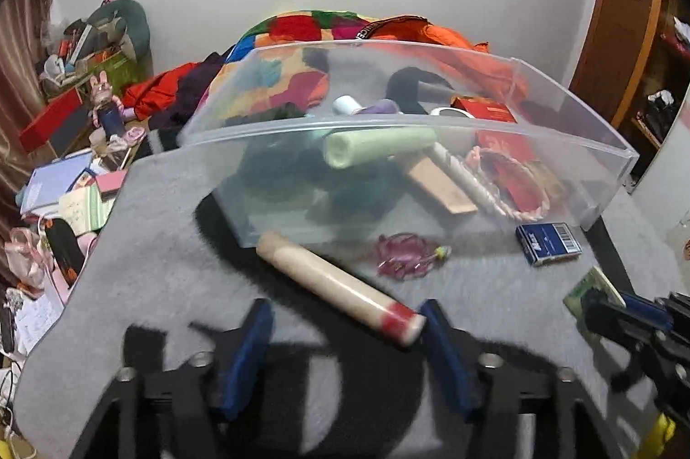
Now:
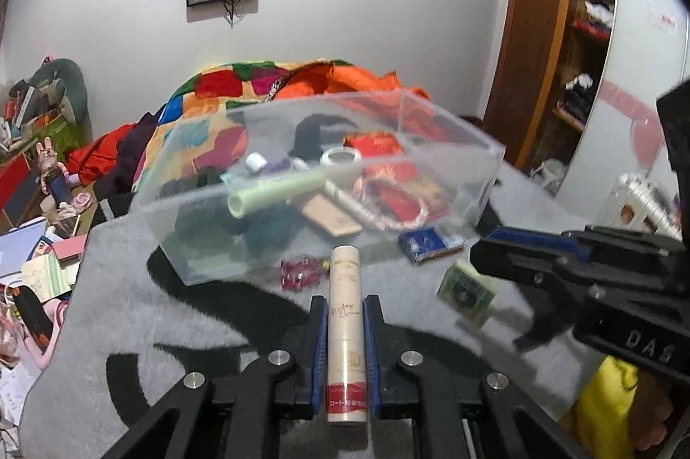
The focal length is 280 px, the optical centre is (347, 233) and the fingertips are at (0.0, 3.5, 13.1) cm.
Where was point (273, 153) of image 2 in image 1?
[363, 102]
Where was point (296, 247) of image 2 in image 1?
[396, 221]
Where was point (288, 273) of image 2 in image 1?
[390, 253]
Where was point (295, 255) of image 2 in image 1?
[397, 230]
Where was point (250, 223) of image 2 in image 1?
[341, 178]
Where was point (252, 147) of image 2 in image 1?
[337, 93]
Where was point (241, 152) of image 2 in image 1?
[322, 97]
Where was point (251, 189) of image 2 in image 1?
[359, 131]
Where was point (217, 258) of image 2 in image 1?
[289, 217]
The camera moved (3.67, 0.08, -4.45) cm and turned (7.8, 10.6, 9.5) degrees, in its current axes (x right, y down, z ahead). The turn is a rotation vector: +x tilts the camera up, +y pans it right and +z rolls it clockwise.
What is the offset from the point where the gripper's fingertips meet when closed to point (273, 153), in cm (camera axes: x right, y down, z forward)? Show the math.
Same point in image 1: (363, 102)
Lens distortion: too large to triangulate
Depth: about 29.1 cm
Right of the camera: about -8.1 cm
Down from the camera: about -8.8 cm
Offset = (right, down, depth) - fingertips = (-8.1, -8.8, 29.1) - (0.0, 3.5, 13.1) = (-8.1, -12.3, 16.0) cm
Would the fingertips close on that exact spot? no
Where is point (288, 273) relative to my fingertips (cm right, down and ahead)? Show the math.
Same point in image 1: (390, 253)
Lens distortion: small
Without the rotation = (390, 253) rotated by (-7.8, -10.6, -9.5) degrees = (344, 288)
Parallax in x = 344 - 288 = 56 px
Pixels from centre = 344 - 347 = -3 px
Depth = (focal length * move right - pixels from centre * move ahead) / parallax = (280 * 3.67 - (-3) * (-4.45)) / 56 = (1027.6 - 13.35) / 56 = 1014.25 / 56 = 18.1 cm
Right of the camera = (x - centre x) * depth / focal length = (288 - 347) * 18.1 / 280 = -3.8 cm
Down from the camera = (y - centre y) * depth / focal length = (273 - 233) * 18.1 / 280 = 2.6 cm
Offset = (right, down, depth) - fingertips = (-3.8, 2.6, 18.1) - (0.0, 3.5, 13.1) = (-3.8, -0.9, 5.0) cm
Would the fingertips close on that exact spot? no
